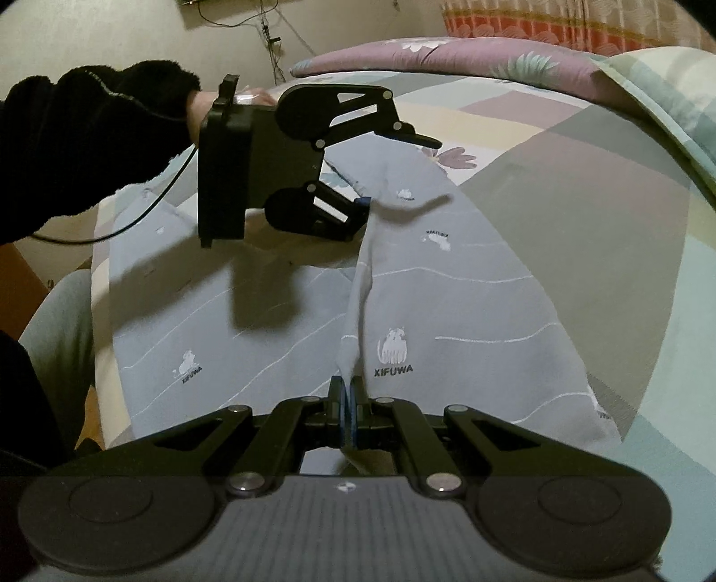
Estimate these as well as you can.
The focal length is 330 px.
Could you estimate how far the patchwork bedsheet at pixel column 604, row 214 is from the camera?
9.6 in.
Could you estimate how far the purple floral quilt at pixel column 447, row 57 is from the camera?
28.1 in.
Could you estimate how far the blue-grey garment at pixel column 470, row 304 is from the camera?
7.8 in.
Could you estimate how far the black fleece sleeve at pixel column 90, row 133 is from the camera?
8.2 in.
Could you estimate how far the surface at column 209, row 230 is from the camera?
8.4 in.
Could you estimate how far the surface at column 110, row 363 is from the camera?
10.6 in.
